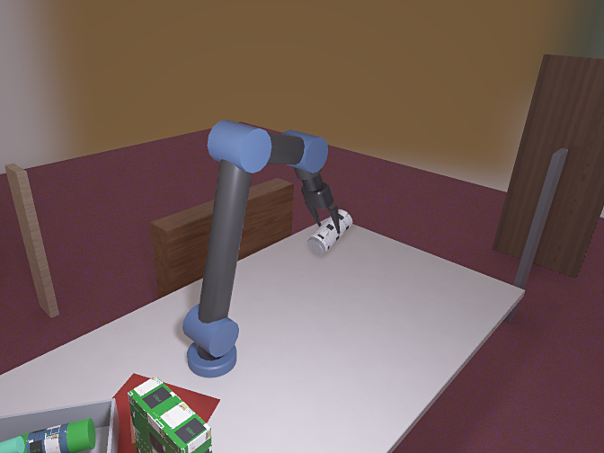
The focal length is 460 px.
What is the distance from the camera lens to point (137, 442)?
84.3cm

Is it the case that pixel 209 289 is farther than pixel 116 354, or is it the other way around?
pixel 116 354

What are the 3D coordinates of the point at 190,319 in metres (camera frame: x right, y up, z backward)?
(-0.279, -0.231, -1.121)

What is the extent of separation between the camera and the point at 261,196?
2.51 metres

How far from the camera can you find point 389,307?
144.6cm

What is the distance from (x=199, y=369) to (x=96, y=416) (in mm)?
255

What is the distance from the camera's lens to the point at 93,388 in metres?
1.07

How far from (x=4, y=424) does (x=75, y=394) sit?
171 millimetres

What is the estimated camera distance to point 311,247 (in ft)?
4.63

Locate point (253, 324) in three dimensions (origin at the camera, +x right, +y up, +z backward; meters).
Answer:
(-0.141, -0.287, -1.330)

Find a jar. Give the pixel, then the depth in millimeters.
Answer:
(329, 233), 1390 millimeters

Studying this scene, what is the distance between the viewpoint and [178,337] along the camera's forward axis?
1260mm

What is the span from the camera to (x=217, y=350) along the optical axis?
1.10 meters

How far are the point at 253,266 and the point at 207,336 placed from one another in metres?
0.56

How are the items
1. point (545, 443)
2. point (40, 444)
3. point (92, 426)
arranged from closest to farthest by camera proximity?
point (40, 444)
point (92, 426)
point (545, 443)

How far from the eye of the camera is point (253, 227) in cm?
253.9

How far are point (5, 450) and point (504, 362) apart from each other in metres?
2.33

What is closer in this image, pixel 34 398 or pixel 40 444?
pixel 40 444
